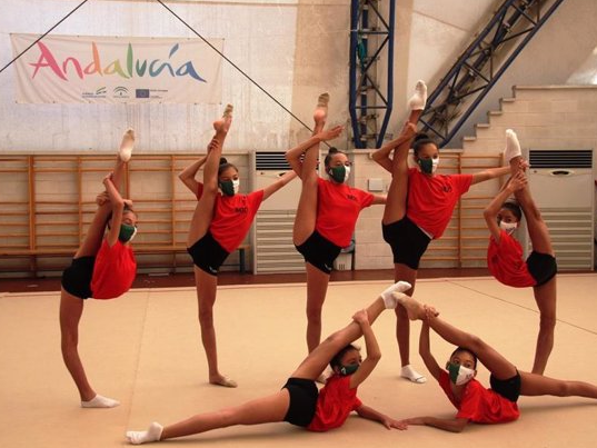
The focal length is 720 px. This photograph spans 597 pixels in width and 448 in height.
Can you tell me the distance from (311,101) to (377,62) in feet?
3.79

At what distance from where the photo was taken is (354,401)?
3.90 m

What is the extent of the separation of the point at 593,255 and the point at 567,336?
5022 millimetres

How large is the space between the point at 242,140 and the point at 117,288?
6.73 metres

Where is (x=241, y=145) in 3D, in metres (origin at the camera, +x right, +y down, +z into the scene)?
(-0.84, -1.17, 10.70)

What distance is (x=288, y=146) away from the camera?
35.3 feet

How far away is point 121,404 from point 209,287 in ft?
2.96

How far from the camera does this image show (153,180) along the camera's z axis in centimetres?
1040

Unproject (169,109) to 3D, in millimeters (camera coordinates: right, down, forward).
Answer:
(-1862, -1653, 10408)

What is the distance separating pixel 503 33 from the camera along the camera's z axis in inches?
413

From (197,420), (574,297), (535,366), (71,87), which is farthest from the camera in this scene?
(71,87)

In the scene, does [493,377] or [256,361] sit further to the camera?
[256,361]

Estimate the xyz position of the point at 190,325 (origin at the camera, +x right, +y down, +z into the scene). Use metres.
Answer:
(-1.00, 0.94, 6.72)

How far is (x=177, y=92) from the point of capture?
1020 centimetres

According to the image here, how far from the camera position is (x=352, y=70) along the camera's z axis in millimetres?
10490

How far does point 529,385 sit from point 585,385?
1.41ft

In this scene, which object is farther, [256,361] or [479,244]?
[479,244]

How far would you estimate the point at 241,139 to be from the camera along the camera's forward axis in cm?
1067

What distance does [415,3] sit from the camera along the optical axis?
35.3 ft

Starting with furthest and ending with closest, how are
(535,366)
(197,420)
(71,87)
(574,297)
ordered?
(71,87)
(574,297)
(535,366)
(197,420)

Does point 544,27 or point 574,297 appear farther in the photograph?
point 544,27

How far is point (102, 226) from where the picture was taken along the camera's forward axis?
4.18 meters

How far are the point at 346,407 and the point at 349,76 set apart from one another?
7.53 m
